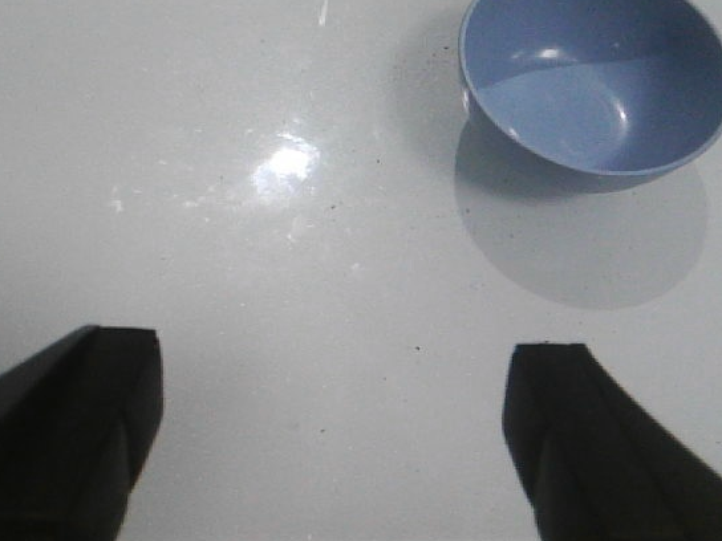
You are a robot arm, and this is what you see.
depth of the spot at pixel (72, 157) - 34.6 centimeters.
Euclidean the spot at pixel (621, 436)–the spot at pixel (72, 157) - 33.0 centimeters.
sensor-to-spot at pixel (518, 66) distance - 37.9 centimeters.
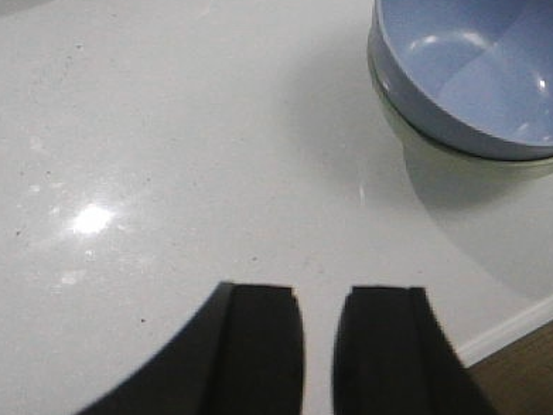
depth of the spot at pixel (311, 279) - 35.5 centimeters.
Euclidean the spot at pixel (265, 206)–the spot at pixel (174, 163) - 5.8 centimeters.
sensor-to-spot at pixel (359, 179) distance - 37.8 centimeters.
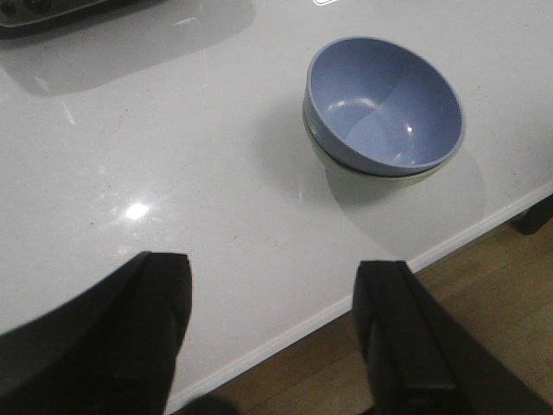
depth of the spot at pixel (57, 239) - 36.1 centimeters.
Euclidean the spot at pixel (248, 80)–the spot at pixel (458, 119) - 21.3 centimeters.
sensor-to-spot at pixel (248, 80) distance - 45.0 centimeters.
